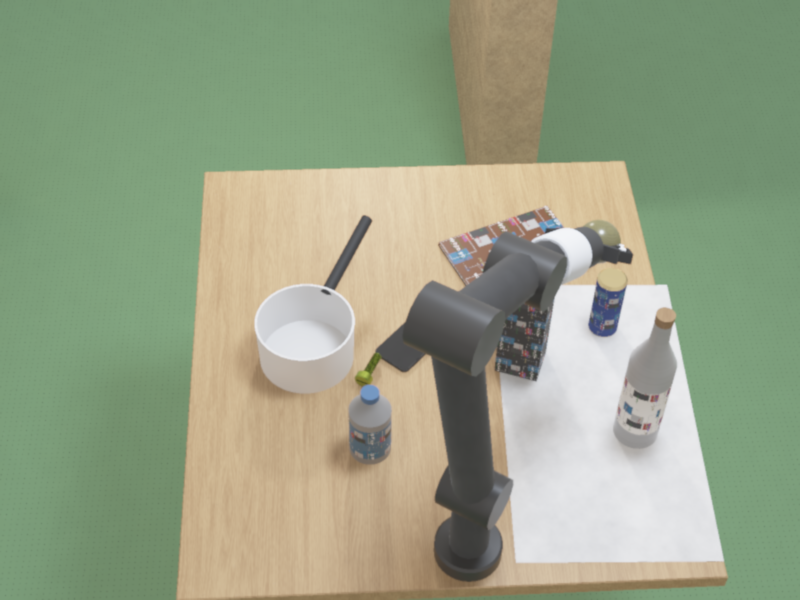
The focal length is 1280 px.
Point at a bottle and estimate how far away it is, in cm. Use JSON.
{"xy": [370, 426], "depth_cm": 203.0}
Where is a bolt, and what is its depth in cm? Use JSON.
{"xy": [368, 371], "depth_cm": 221.0}
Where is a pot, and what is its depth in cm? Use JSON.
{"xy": [309, 329], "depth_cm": 229.3}
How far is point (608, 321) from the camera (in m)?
2.26
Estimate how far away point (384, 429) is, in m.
2.05
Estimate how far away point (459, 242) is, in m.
2.43
